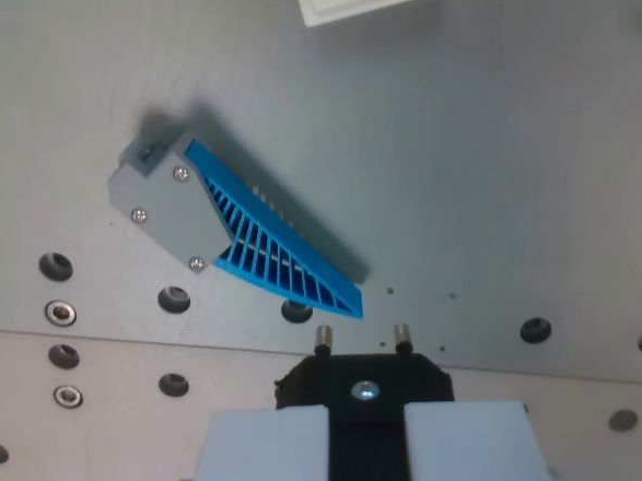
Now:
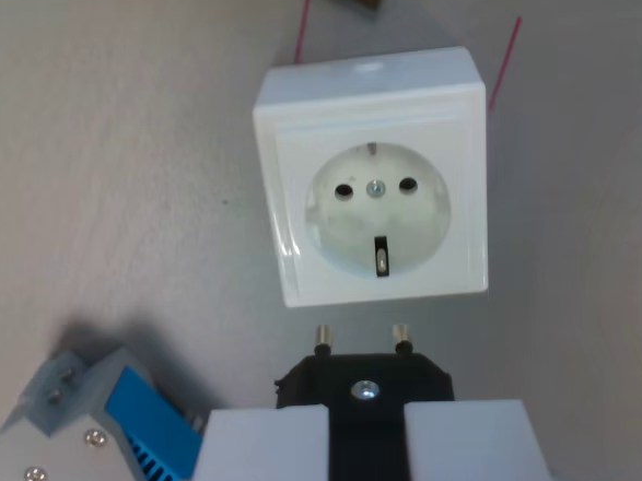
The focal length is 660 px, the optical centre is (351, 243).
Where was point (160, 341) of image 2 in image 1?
[215, 119]
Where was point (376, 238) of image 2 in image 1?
out of view
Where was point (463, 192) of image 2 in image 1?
out of view
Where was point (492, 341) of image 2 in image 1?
[471, 81]
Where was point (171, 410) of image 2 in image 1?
[231, 174]
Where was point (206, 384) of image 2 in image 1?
[255, 154]
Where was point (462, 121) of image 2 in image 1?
out of view
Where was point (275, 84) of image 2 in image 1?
out of view
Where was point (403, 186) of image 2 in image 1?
out of view
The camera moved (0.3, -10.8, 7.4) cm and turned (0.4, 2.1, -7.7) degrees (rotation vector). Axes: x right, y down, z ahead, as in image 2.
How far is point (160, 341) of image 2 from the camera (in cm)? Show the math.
In image 1: (215, 119)
Lens distortion: small
Corrected for the turn = (215, 119) rotated by (-0.4, -2.1, 7.7) degrees = (208, 104)
Disparity in y = 104 - 341 = -237 px
Pixels from centre = 104 - 243 = -139 px
Depth = (focal length * move down - pixels from centre * move ahead) / disparity = (660 * (-10.8) - (-139) * 7.4) / (-237) = (-7128 - (-1028.6)) / (-237) = -6099.4 / (-237) = 25.7 cm
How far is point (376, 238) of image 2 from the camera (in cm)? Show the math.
In image 1: out of view, so can't triangulate
Estimated depth: about 19.8 cm
